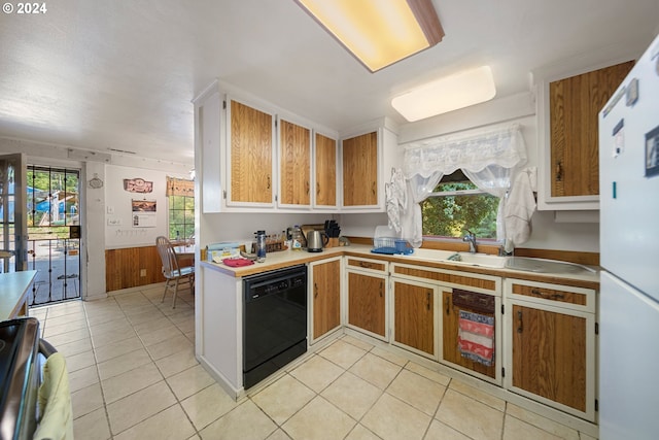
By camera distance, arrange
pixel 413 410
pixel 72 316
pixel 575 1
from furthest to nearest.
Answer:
pixel 72 316 → pixel 413 410 → pixel 575 1

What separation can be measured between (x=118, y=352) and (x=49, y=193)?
10.0 ft

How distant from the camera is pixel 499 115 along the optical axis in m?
2.19

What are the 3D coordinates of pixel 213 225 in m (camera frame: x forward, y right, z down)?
(2.19, -1.07, 0.05)

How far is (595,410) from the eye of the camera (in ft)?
4.71

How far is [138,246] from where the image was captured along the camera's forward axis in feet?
13.7

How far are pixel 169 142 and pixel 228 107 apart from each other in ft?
6.83

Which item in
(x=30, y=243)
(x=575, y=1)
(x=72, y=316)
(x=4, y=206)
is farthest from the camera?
(x=30, y=243)

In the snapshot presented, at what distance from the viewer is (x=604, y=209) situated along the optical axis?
1.01m

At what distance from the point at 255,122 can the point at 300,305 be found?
1676 mm

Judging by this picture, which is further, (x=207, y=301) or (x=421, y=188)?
(x=421, y=188)

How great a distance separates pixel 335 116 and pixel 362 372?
2464 mm

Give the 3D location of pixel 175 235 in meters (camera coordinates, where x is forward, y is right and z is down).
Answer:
(4.66, -3.01, 0.30)

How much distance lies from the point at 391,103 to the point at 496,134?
101 cm

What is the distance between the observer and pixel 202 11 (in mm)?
1215

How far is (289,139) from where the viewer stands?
7.91ft

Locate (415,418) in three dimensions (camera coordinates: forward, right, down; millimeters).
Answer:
(1555, 562, 1298)

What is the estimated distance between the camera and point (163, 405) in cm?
166

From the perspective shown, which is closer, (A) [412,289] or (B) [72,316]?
(A) [412,289]

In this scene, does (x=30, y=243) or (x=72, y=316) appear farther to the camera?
(x=30, y=243)

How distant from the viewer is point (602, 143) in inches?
40.9

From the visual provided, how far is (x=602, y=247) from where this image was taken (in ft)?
3.43

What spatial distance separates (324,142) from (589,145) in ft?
7.27
